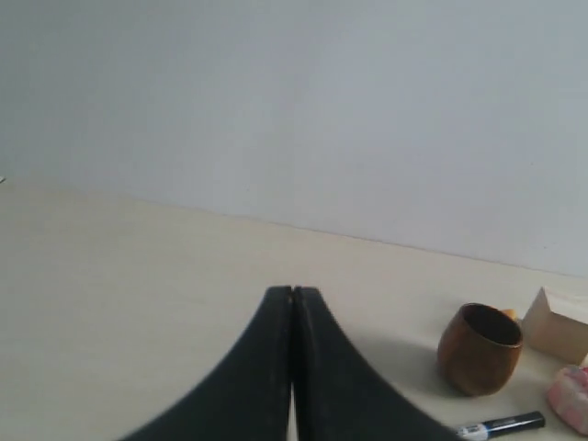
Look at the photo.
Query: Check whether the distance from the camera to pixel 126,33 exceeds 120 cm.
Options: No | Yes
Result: No
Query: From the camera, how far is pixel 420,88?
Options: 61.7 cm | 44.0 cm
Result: 61.7 cm
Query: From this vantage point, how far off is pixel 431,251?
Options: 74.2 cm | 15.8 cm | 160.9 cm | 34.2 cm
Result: 74.2 cm
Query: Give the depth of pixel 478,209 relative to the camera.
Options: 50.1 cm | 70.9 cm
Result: 70.9 cm
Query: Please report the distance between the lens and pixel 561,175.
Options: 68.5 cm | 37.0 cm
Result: 68.5 cm
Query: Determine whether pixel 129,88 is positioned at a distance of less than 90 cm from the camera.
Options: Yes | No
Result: Yes
